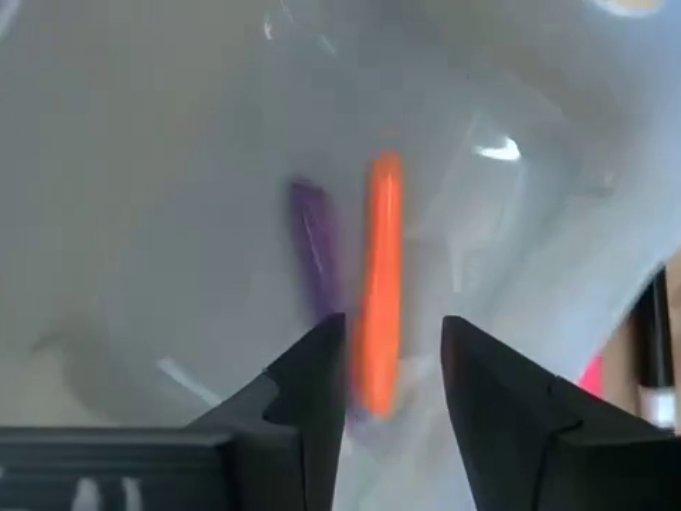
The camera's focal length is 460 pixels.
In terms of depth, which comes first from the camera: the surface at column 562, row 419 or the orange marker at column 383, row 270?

Comparing the surface at column 562, row 419 with the orange marker at column 383, row 270, the nearer to the camera is the surface at column 562, row 419.

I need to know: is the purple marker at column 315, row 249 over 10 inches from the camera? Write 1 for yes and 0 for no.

0

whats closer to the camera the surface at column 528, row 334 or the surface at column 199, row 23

Looking at the surface at column 528, row 334 and the surface at column 199, row 23, the camera sits closer to the surface at column 199, row 23.

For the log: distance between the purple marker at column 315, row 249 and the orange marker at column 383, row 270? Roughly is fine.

As the crow flies, the purple marker at column 315, row 249 to the orange marker at column 383, row 270 is 1 inch.

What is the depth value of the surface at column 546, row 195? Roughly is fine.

Looking through the camera, the surface at column 546, row 195 is about 6 inches away.

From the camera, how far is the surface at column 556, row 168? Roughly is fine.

The scene depth at the surface at column 556, row 168 is 6 inches.

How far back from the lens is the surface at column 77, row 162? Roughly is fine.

The camera is separated from the surface at column 77, row 162 by 6 inches.

